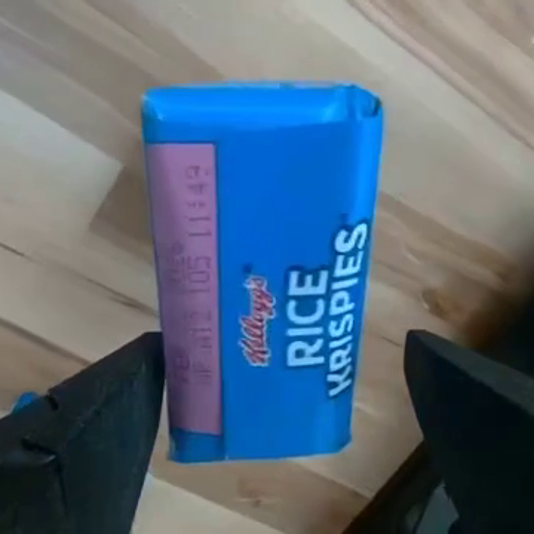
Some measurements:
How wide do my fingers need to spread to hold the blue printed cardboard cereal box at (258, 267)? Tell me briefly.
My estimate is 0.038 m.
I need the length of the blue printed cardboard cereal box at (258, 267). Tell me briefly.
Roughly 0.071 m at its longest.
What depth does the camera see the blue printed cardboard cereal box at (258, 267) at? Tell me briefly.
The depth is 0.083 m.
